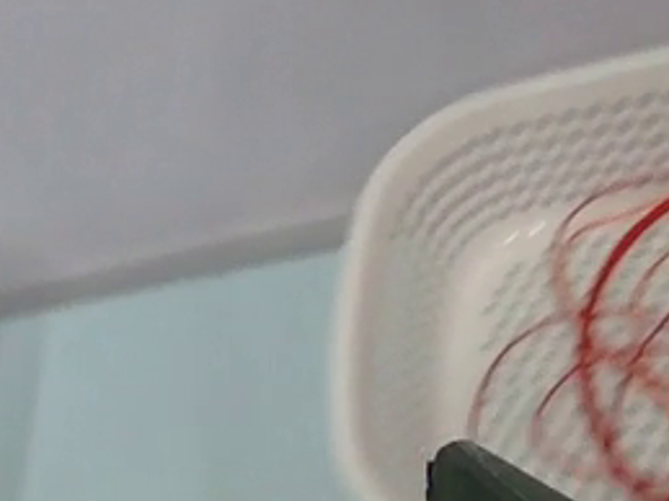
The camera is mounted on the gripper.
Which object, the spot at pixel (117,334) or the spot at pixel (448,375), has more distance to the camera? Answer: The spot at pixel (117,334).
What's the range from the camera to the spot at pixel (445,210)? Answer: 53.4 centimetres.
how far is the spot at pixel (409,169) from the spot at pixel (448,375) in real life Answer: 10.4 centimetres.
